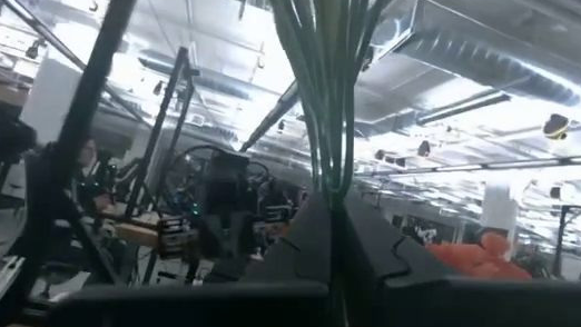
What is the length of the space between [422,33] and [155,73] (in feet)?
10.092

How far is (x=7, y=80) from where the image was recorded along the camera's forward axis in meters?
3.929

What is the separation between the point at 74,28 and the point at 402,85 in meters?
3.835

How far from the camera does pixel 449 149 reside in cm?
454.0

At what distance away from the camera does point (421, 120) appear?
451.9 cm

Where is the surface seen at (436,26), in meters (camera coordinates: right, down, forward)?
(1.214, -1.140, 2.934)

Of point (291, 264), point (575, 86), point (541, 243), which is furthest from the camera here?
point (541, 243)

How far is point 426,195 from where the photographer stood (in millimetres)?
4659

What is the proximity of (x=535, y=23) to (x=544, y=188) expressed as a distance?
7.107 feet

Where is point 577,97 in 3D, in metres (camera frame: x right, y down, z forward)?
(2.718, -0.627, 3.315)

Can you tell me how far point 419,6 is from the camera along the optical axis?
2.821 metres

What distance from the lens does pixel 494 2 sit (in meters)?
2.698

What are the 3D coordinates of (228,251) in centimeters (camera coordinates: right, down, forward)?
(-8.3, 12.0, 50.1)

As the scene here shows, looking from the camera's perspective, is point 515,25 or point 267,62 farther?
point 267,62

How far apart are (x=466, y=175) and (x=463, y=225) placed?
62.5 cm

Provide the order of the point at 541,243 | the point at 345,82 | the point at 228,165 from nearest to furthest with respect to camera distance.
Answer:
the point at 345,82, the point at 228,165, the point at 541,243

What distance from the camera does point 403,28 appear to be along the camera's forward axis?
10.159 ft

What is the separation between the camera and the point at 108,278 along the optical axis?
675 millimetres

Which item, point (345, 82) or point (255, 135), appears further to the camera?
point (255, 135)

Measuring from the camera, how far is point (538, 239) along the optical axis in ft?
13.157

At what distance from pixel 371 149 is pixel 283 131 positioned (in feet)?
3.990

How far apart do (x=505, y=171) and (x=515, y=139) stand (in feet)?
1.324
